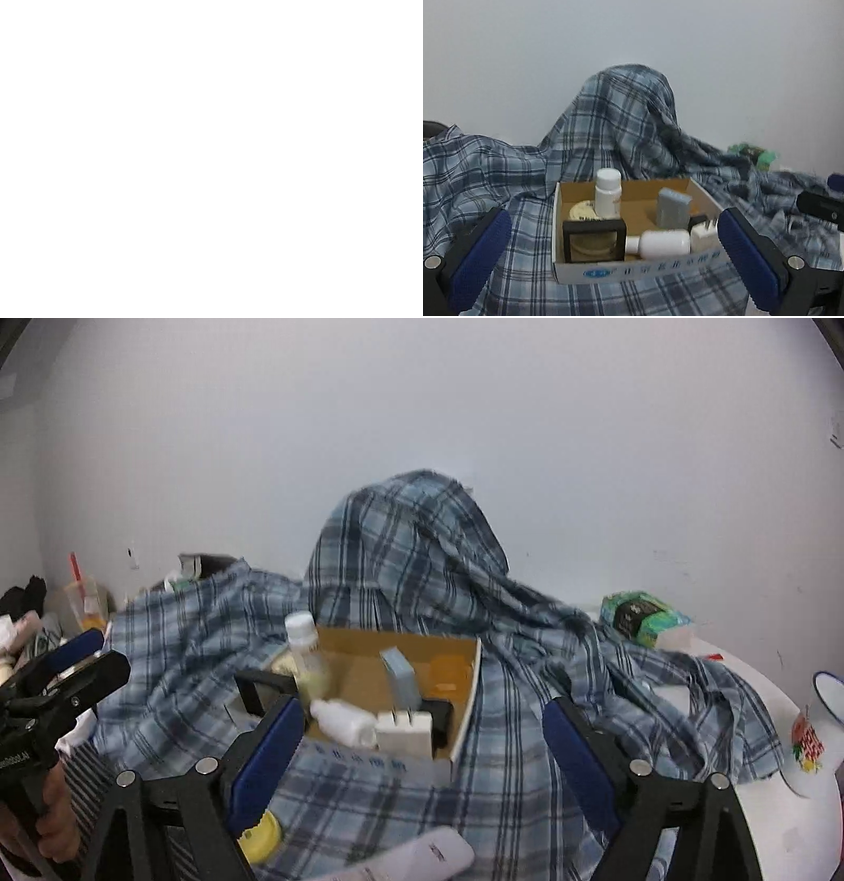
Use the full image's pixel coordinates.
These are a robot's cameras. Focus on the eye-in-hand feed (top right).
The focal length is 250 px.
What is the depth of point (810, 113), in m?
0.762
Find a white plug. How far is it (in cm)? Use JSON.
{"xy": [702, 235], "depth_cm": 27.4}
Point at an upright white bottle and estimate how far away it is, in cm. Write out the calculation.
Pixel: (609, 197)
Edge pixels: (595, 192), (621, 194)
Span in pixels = sqrt((621 - 595)^2 + (194 - 192)^2) = 26 px
Real span ≈ 3.2 cm
Distance = focal length * real span / span in pixels = 250 * 3.2 / 26 = 30.8 cm
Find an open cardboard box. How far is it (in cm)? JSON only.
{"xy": [636, 270], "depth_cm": 25.1}
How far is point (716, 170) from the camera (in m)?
0.474
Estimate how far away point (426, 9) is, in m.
0.399
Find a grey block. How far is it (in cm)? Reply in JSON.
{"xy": [675, 208], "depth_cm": 33.3}
